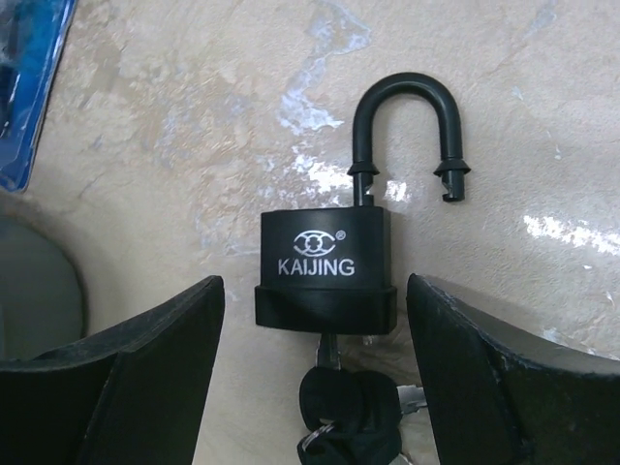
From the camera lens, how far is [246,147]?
0.611ft

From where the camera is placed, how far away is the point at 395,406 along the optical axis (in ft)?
0.50

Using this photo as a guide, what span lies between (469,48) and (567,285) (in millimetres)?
97

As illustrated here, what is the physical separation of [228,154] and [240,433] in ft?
0.46

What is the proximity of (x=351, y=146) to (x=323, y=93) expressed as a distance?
2.8 cm

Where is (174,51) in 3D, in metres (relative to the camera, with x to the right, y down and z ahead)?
(-0.076, -0.099, 0.201)

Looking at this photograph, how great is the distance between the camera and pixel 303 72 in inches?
6.84

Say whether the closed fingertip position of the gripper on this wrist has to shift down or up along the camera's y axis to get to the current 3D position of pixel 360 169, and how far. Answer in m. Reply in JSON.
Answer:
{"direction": "up", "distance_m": 0.045}

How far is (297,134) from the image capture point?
176 millimetres

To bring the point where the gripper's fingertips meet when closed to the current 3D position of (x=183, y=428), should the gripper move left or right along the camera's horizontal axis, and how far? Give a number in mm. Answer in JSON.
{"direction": "left", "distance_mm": 36}

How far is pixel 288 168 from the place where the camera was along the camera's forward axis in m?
0.18

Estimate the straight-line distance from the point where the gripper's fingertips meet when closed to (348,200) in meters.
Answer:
0.04

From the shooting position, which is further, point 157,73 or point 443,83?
point 157,73

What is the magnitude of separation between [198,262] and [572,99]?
7.01 inches

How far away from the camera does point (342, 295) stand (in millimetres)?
141

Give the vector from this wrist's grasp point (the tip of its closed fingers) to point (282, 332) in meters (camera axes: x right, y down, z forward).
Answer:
(-0.015, 0.027, 0.032)

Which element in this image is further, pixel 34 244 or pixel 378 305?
pixel 34 244

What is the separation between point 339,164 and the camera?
0.17 meters

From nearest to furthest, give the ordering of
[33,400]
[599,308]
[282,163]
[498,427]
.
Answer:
[33,400] → [498,427] → [599,308] → [282,163]

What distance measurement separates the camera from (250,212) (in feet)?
0.61

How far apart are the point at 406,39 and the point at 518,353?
134 millimetres

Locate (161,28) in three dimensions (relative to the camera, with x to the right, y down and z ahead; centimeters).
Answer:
(-8.5, -11.4, 20.4)

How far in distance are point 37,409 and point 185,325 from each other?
53mm

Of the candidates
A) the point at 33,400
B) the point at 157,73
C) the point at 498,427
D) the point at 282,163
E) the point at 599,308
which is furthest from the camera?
the point at 157,73

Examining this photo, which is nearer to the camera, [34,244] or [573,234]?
[573,234]

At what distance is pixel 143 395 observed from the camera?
81 millimetres

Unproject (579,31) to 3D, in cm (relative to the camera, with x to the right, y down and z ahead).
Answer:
(9.3, -7.4, 13.4)
